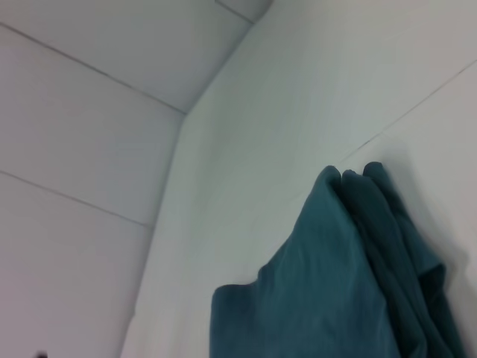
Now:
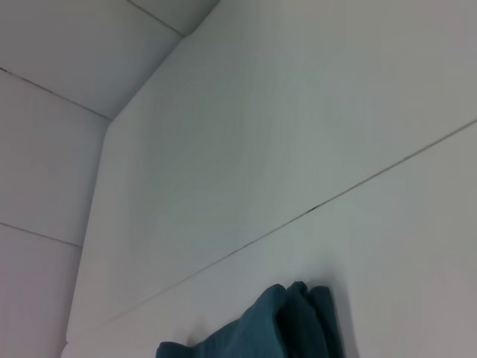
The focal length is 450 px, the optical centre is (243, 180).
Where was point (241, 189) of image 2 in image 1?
[294, 144]
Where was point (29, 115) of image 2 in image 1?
[113, 107]
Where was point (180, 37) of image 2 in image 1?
[249, 25]
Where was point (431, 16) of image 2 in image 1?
out of view
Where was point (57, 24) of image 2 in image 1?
[138, 20]
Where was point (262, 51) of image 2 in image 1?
[323, 16]
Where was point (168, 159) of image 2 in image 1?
[231, 136]
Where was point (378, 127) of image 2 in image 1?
[430, 52]
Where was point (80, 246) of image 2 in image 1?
[152, 227]
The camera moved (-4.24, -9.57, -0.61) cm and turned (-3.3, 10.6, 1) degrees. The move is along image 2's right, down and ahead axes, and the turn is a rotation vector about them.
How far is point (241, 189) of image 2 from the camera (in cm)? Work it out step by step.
Same point in image 1: (294, 144)
Lens distortion: small
Corrected for the turn = (294, 144) rotated by (3.3, -10.6, -1) degrees = (210, 118)
Shift in y = 118 - 189 = -71 px
Pixels from centre = 118 - 180 = -62 px
Depth = (focal length × move down - pixels from centre × move ahead) / shift = (450 × (-9.57) - (-62) × (-0.61)) / (-71) = (-4306.5 - 37.82) / (-71) = -4344.32 / (-71) = 61.2 cm
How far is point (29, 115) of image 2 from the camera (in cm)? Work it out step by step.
Same point in image 1: (113, 107)
Lens distortion: small
Corrected for the turn = (113, 107) rotated by (3.3, -10.6, -1) degrees = (13, 77)
Shift in y = 77 - 115 = -38 px
Pixels from centre = 77 - 180 = -103 px
Depth = (focal length × move down - pixels from centre × move ahead) / shift = (450 × (-9.57) - (-103) × (-0.61)) / (-38) = (-4306.5 - 62.83) / (-38) = -4369.33 / (-38) = 115.0 cm
